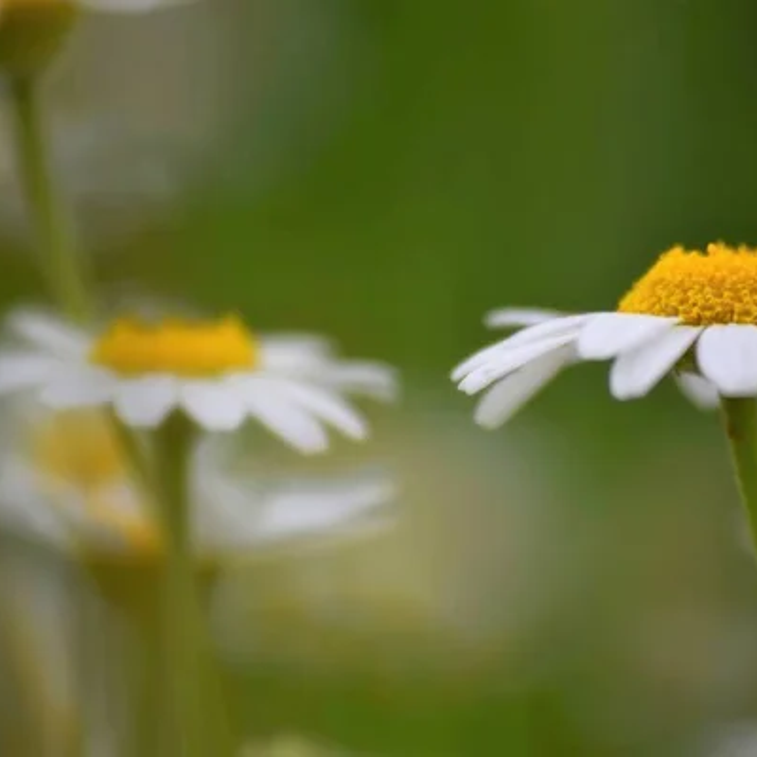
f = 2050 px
<question>how far away is the blurred daisy located at (103, 491) from the yellow disc florets located at (739, 288)
Report lengths in centimetres. Tell me briefly.</question>
<answer>approx 5 cm</answer>
<question>Depth check: which is nearer the camera, the green stem located at (46, 201) or the yellow disc florets located at (739, 288)? Answer in a sentence.</question>
<answer>I'd say the yellow disc florets.</answer>
